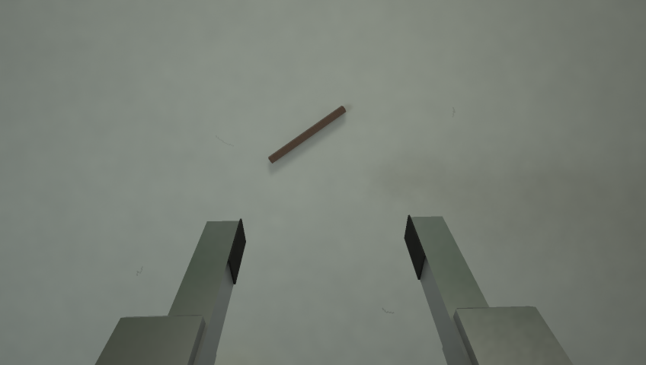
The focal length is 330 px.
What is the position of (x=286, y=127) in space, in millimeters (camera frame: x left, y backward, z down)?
(23, -204, -34)

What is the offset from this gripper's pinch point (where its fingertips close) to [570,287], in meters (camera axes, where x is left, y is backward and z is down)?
(-0.146, -0.057, 0.043)

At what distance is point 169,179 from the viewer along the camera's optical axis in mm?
203

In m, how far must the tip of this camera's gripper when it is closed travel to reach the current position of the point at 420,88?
0.118

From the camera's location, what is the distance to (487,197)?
0.653ft

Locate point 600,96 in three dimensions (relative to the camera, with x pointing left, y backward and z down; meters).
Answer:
(-0.171, -0.202, -0.053)

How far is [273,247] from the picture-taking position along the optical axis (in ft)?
0.654

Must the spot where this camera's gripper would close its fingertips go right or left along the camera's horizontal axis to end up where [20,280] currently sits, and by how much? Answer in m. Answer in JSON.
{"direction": "left", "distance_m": 0.187}

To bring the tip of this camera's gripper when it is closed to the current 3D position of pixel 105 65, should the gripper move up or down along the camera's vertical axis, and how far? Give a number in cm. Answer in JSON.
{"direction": "up", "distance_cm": 9.4}

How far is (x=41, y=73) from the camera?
20.9 centimetres

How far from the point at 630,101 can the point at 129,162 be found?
31.2 centimetres

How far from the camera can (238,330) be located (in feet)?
0.645

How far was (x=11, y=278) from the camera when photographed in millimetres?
201

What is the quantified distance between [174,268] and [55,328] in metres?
0.080

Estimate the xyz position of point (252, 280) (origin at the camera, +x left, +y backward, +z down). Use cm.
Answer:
(4.3, -19.8, 5.9)

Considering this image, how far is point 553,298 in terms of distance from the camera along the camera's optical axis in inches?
7.67

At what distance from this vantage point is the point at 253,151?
203 millimetres

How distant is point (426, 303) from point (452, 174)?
0.080 meters

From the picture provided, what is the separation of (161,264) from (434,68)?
0.208 metres

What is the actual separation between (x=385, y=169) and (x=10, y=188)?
23.4 cm

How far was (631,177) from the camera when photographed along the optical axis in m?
0.198

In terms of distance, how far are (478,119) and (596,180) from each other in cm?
8.0
